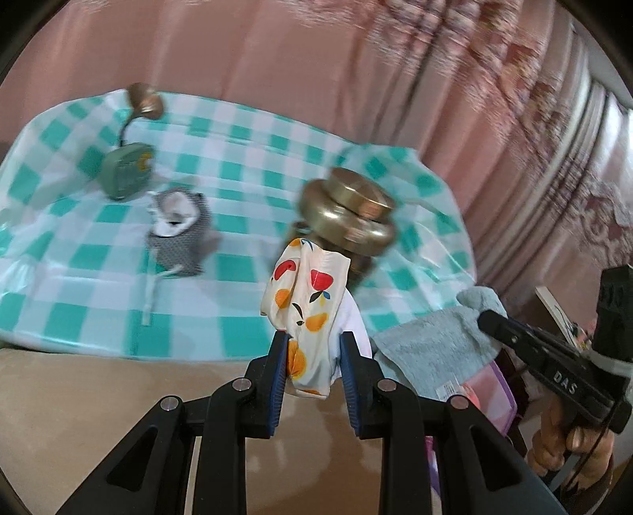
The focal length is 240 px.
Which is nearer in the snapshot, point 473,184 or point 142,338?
point 142,338

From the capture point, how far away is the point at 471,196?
30.97 inches

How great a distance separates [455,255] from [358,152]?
0.381m

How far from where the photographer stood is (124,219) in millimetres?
303

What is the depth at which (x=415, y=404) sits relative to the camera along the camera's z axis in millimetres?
62

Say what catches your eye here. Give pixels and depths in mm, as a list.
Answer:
- brass horn [146,103]: 277 mm
- checked pouch [179,234]: 273 mm
- tabletop [245,186]: 548 mm
- small green radio [126,173]: 317 mm

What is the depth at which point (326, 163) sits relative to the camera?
0.694 metres

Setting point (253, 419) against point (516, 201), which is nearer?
point (253, 419)

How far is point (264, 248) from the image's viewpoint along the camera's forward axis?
0.391m

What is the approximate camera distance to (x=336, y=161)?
0.710 metres

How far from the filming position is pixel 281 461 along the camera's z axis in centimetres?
16.0

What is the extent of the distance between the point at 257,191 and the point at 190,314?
373 millimetres

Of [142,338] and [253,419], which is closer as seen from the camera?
[253,419]

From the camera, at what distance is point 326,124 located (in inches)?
26.69

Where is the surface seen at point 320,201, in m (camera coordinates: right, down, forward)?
(0.005, -0.061, 0.262)

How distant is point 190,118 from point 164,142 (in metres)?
0.091

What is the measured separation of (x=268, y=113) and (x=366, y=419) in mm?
711

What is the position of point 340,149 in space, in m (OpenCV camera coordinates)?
(0.075, -0.339, 0.712)
